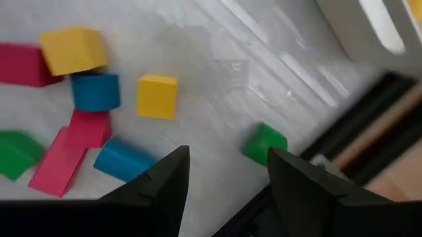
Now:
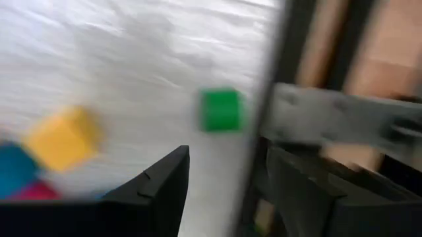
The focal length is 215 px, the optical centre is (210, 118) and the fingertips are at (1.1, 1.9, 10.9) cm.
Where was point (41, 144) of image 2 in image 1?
[141, 86]
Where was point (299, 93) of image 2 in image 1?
[328, 167]
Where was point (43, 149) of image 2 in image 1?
[140, 92]
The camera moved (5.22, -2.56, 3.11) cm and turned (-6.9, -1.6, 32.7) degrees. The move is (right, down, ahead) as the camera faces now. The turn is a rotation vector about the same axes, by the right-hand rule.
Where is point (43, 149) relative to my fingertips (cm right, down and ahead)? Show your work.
Same point in image 1: (140, 92)
Lens distortion: small
With the camera's turn undone = (140, 92) rotated by (6.9, 1.6, -32.7) degrees = (135, 108)
Disparity in x = 135 - 43 = 92 px
Pixels from centre = 135 - 210 = -75 px
Depth = (focal length × move right - pixels from centre × move ahead) / disparity = (215 × 5.22 - (-75) × 3.11) / 92 = (1122.3 - (-233.25)) / 92 = 1355.55 / 92 = 14.7 cm
Right of the camera ≈ -11.6 cm
Down from the camera ≈ 2.2 cm
From the fingertips = (right, down, depth) - fingertips = (-11.6, 2.2, 14.7) - (1.1, 1.9, 10.9) = (-12.7, 0.3, 3.8) cm
Would the fingertips close on that exact spot? no
